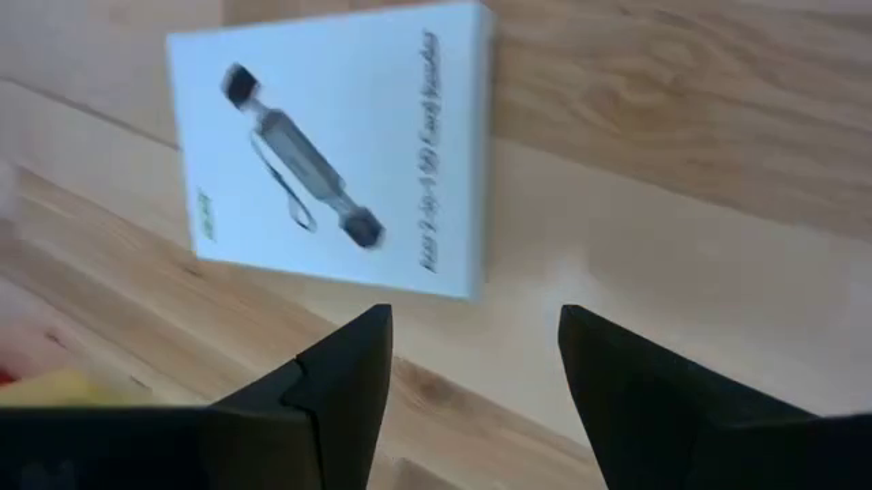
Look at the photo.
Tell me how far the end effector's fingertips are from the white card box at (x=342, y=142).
7.3 cm
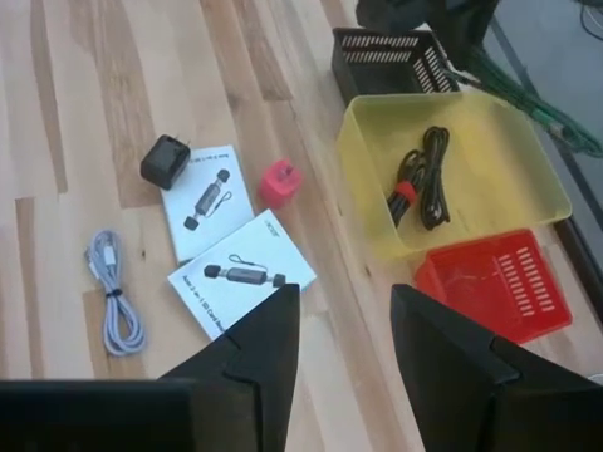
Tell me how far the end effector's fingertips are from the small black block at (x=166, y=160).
31.6 cm
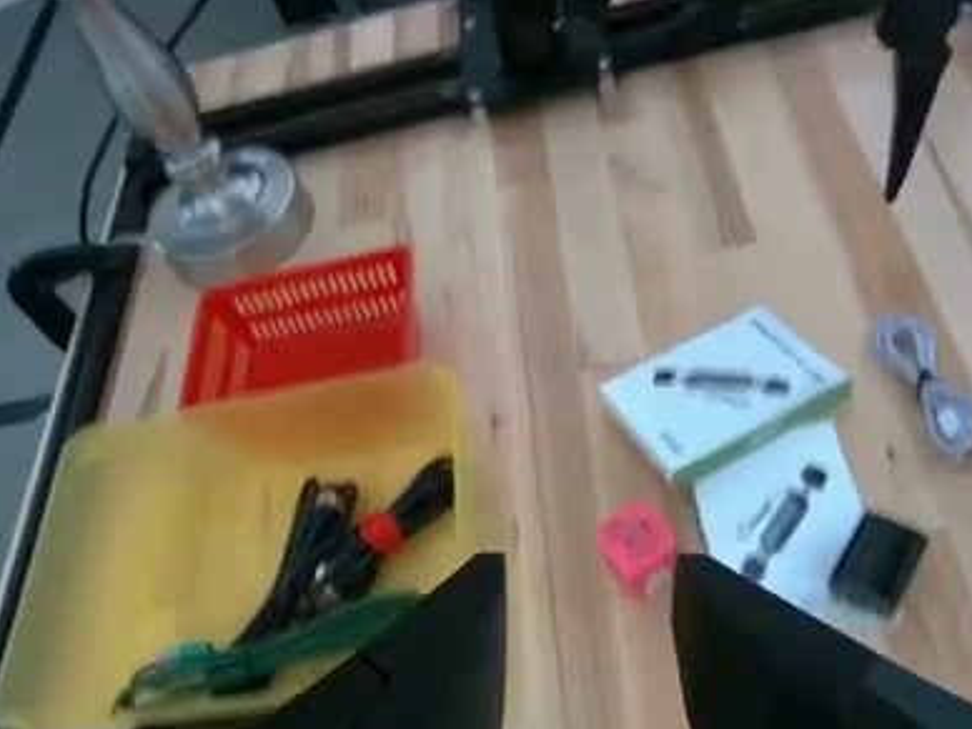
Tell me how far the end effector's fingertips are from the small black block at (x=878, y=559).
30.7 cm
